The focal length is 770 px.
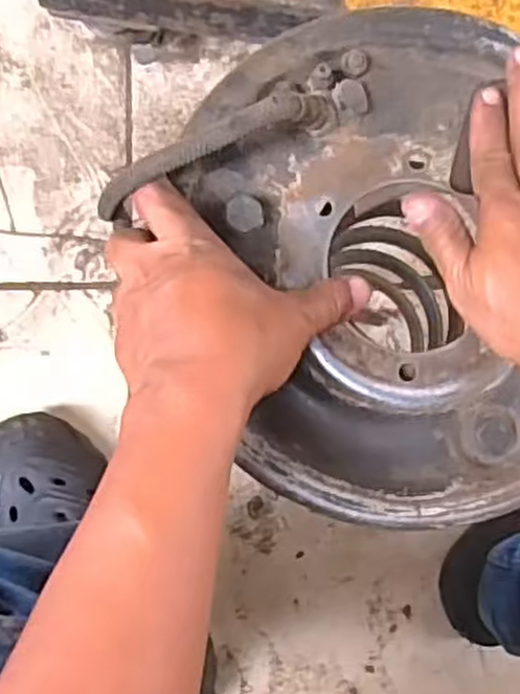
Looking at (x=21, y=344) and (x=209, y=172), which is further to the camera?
(x=21, y=344)

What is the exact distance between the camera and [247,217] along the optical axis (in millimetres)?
398

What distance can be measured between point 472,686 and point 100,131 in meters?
0.608

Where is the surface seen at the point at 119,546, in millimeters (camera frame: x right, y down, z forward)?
(-50, 73, 278)

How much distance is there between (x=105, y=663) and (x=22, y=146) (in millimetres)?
576

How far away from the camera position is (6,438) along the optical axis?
2.076 ft

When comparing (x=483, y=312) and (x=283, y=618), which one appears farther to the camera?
(x=283, y=618)

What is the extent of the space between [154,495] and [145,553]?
2.2 cm

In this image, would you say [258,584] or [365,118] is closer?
[365,118]

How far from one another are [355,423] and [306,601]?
12.42 inches

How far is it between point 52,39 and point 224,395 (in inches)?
21.72

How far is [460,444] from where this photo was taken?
419mm

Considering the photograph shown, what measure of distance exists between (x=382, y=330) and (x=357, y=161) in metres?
0.320

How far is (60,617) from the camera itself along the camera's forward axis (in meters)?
0.268

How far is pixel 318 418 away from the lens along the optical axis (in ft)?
1.370

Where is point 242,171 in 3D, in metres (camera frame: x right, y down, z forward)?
(-0.009, -0.092, 0.413)

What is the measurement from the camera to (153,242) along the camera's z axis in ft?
1.253

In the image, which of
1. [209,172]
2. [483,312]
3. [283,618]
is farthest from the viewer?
[283,618]

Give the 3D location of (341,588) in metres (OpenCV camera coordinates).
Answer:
(0.074, 0.218, 0.681)

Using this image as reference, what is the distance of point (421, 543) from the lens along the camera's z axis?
0.689 m

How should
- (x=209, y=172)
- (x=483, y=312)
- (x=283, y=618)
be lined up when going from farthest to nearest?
(x=283, y=618) > (x=209, y=172) > (x=483, y=312)

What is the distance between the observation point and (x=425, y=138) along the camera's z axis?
41.8 centimetres

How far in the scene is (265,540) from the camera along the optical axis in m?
0.684
